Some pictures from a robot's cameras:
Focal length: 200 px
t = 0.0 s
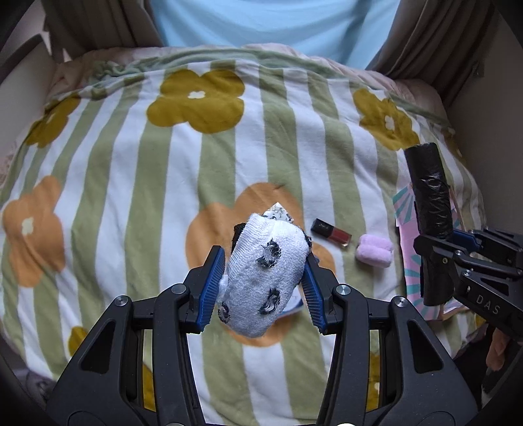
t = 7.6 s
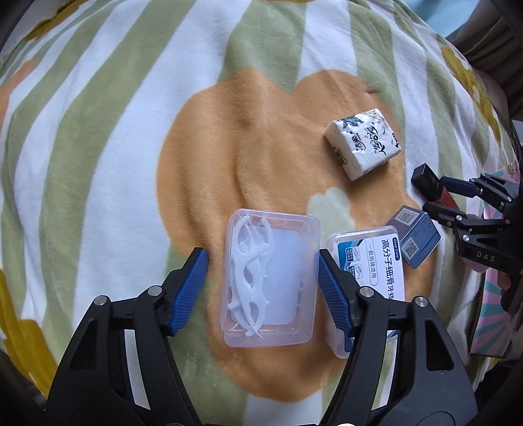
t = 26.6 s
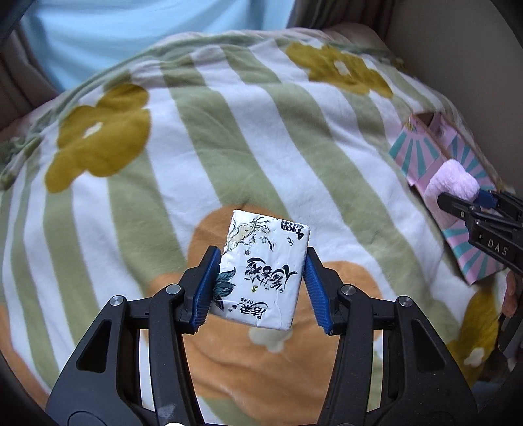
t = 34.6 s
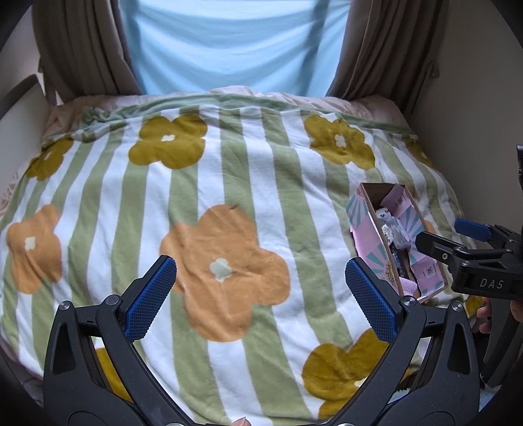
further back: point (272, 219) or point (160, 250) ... Point (272, 219).
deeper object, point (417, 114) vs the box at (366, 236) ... Point (417, 114).
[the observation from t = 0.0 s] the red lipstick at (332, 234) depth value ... 14.6 inches.
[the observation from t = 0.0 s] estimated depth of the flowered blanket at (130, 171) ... 13.9 inches.
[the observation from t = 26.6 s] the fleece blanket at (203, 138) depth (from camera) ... 10.5 inches.
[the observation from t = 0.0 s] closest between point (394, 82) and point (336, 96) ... Point (336, 96).
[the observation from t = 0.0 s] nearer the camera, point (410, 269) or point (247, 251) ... Point (247, 251).
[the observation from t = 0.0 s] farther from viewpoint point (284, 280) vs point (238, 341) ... Point (238, 341).
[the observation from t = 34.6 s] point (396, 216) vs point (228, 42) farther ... Point (228, 42).
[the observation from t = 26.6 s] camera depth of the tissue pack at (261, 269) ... 4.0 inches.
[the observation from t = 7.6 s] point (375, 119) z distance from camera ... 5.7 inches.
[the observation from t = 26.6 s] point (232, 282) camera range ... 3.8 inches.
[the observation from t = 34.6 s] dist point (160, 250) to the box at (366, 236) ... 18.2 inches.
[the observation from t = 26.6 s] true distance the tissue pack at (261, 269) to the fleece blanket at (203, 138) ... 8.8 inches.
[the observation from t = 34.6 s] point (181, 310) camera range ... 12.7 inches.
